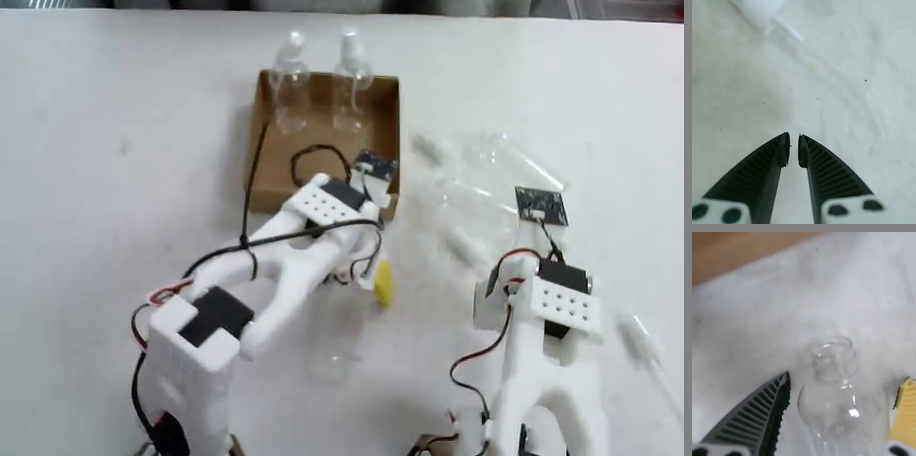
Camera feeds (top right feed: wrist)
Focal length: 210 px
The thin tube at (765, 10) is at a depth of 118 mm.
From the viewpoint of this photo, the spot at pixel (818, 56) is 132 mm away.
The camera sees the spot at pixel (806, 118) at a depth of 145 mm.
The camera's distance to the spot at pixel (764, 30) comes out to 126 mm.
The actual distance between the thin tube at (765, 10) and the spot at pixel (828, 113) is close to 74 mm.
